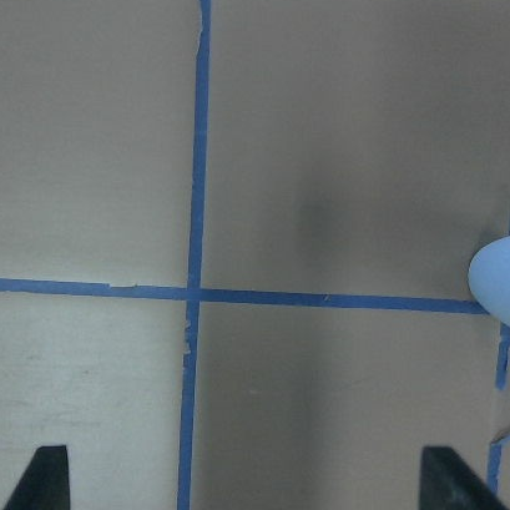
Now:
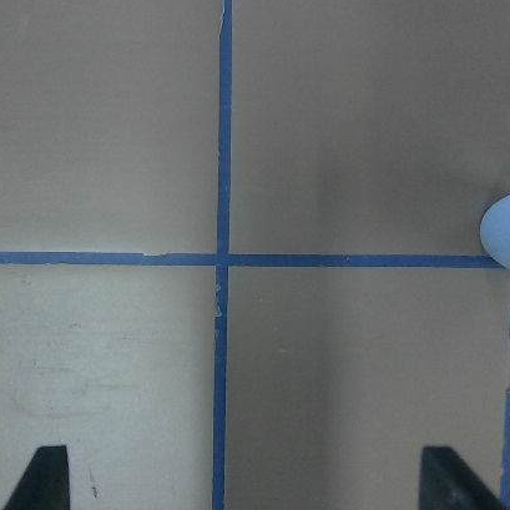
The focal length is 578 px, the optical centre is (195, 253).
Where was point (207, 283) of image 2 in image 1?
[176, 318]
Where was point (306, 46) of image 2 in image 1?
[290, 71]
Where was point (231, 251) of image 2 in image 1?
[202, 285]
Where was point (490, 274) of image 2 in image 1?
[477, 321]
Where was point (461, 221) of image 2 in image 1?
[449, 262]
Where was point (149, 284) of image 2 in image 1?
[114, 317]
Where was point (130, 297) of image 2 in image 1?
[94, 330]
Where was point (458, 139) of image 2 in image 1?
[448, 175]
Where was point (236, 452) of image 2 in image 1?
[200, 496]
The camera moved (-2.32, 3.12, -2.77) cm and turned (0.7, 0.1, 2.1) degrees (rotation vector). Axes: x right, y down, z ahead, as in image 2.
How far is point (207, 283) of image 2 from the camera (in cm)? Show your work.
Match in image 1: (176, 318)
Lens distortion: small
Without the rotation = (176, 318) rotated by (-0.7, -0.1, -2.1) degrees = (177, 326)
Parallax in y = 326 - 283 = 43 px
Pixels from centre = 326 - 253 = 73 px
Depth = (focal length · move down - pixels from centre · move ahead) / parallax = (578 · 3.12 - 73 · (-2.77)) / 43 = (1803.36 - (-202.21)) / 43 = 2005.57 / 43 = 46.6 cm
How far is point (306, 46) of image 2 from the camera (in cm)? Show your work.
Match in image 1: (290, 71)
Lens distortion: small
Without the rotation = (290, 71) rotated by (-0.7, -0.1, -2.1) degrees = (282, 75)
Parallax in y = 75 - 46 = 29 px
Pixels from centre = 75 - 253 = -178 px
Depth = (focal length · move down - pixels from centre · move ahead) / parallax = (578 · 3.12 - (-178) · (-2.77)) / 29 = (1803.36 - 493.06) / 29 = 1310.3 / 29 = 45.2 cm
